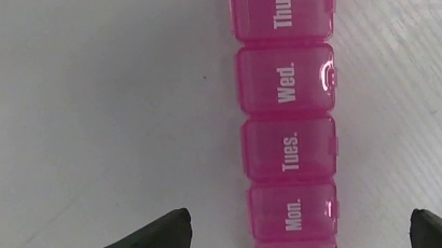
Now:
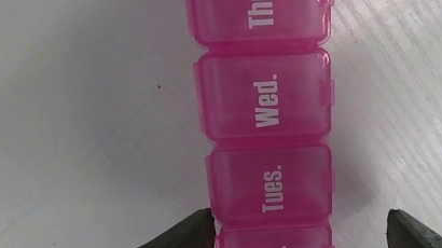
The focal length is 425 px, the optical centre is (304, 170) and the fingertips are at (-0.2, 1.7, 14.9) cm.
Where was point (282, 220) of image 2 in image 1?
[297, 178]
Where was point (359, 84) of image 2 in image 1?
[358, 75]
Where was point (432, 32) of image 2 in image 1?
[414, 35]
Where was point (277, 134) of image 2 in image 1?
[294, 109]
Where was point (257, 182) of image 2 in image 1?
[278, 146]
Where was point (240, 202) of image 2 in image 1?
[265, 162]
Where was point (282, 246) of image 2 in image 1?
[297, 199]
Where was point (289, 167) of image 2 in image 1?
[303, 135]
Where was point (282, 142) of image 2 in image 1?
[298, 115]
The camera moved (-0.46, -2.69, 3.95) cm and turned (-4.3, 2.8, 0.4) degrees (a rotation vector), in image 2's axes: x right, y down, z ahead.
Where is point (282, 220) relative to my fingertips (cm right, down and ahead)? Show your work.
In image 1: (297, 178)
Lens distortion: small
Without the rotation = (297, 178) rotated by (4.3, -2.8, -0.4) degrees = (276, 146)
Shift in y = 146 - 220 = -74 px
Pixels from centre = 146 - 170 = -24 px
Depth = (focal length * move down - pixels from centre * move ahead) / shift = (425 * (-2.69) - (-24) * 3.95) / (-74) = (-1143.25 - (-94.8)) / (-74) = -1048.45 / (-74) = 14.2 cm
Right of the camera = (x - centre x) * depth / focal length = (282 - 304) * 14.2 / 425 = -0.7 cm
Down from the camera = (y - centre y) * depth / focal length = (220 - 170) * 14.2 / 425 = 1.7 cm
Offset = (right, down, depth) - fingertips = (-0.7, 1.7, 14.2) - (-0.2, 1.7, 14.9) = (-0.5, 0.0, -0.7) cm
Between the fingers? yes
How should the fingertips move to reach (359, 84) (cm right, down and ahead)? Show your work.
In image 1: (358, 75)
Lens distortion: small
Without the rotation = (358, 75) rotated by (4.3, -2.8, -0.4) degrees = (337, 41)
Shift in y = 41 - 84 = -43 px
Pixels from centre = 41 - 170 = -129 px
Depth = (focal length * move down - pixels from centre * move ahead) / shift = (425 * (-2.69) - (-129) * 3.95) / (-43) = (-1143.25 - (-509.55)) / (-43) = -633.7 / (-43) = 14.7 cm
Right of the camera = (x - centre x) * depth / focal length = (359 - 304) * 14.7 / 425 = 1.9 cm
Down from the camera = (y - centre y) * depth / focal length = (84 - 170) * 14.7 / 425 = -3.0 cm
Offset = (right, down, depth) - fingertips = (1.9, -3.0, 14.7) - (-0.2, 1.7, 14.9) = (2.1, -4.7, -0.2) cm
Between the fingers? no
